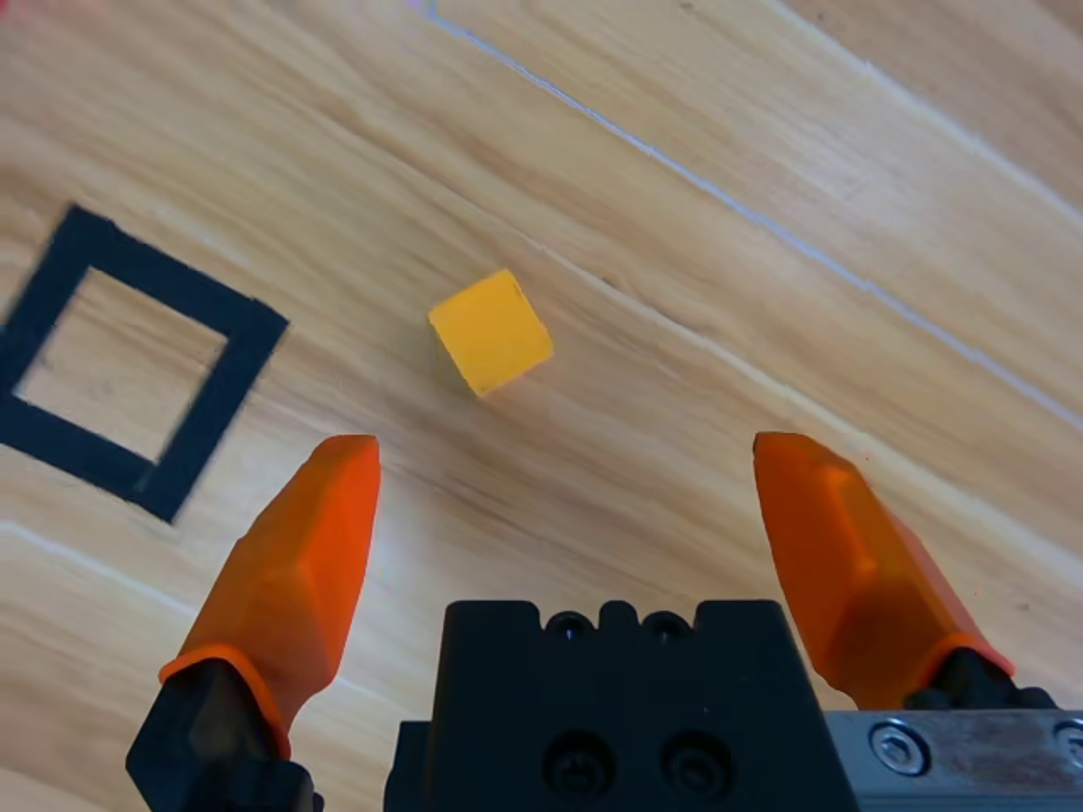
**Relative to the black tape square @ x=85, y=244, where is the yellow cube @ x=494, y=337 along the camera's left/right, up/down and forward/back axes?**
Right 176 millimetres, down 42 millimetres, back 13 millimetres.

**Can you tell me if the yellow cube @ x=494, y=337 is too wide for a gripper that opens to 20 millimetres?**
Yes.

